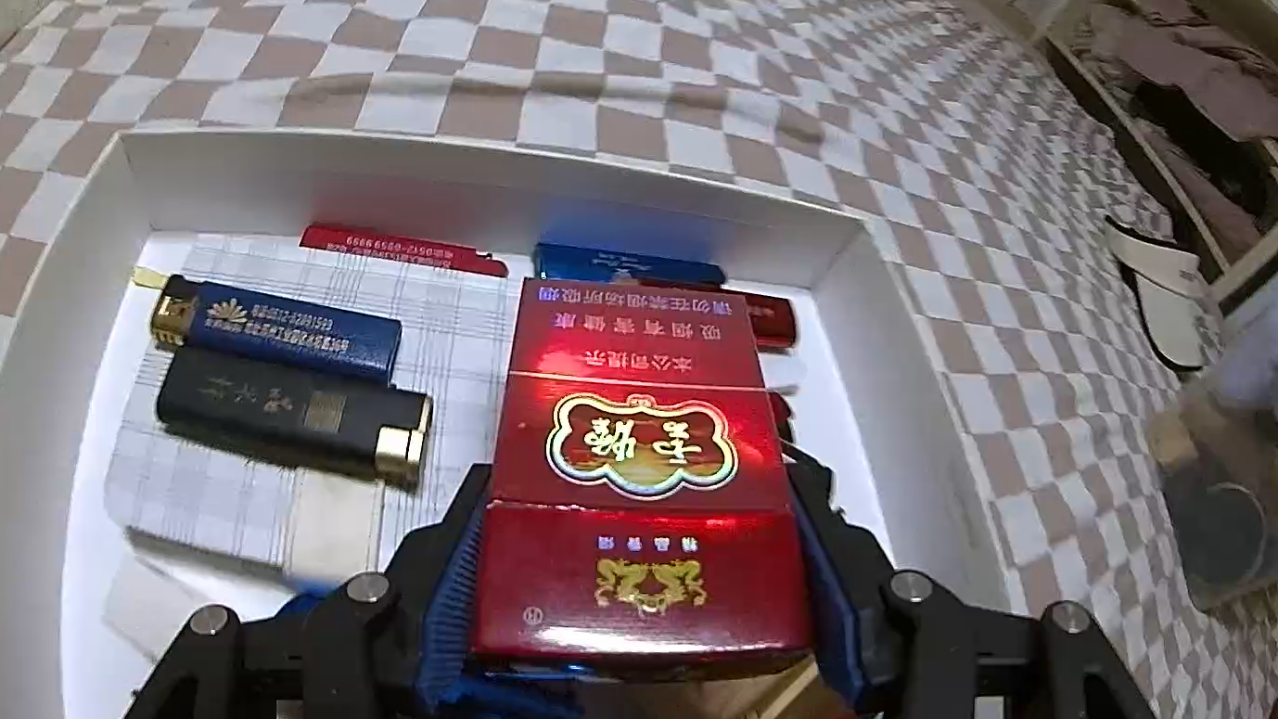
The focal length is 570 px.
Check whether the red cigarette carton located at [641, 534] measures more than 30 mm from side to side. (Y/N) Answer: Y
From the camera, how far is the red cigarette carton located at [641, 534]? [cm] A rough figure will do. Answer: The red cigarette carton located at [641, 534] has a depth from the camera of 9 cm.
